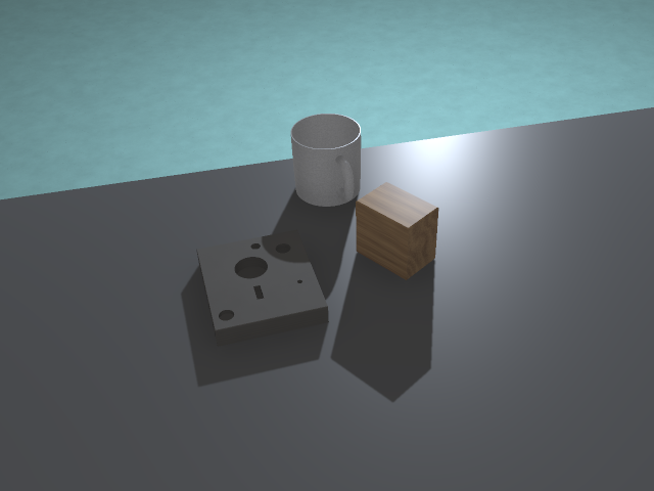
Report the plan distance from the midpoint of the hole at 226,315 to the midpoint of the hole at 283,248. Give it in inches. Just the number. 4
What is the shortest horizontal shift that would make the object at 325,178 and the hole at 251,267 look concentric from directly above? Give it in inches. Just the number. 7
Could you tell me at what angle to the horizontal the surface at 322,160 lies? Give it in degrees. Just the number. 90
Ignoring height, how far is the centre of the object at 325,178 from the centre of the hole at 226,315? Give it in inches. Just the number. 10
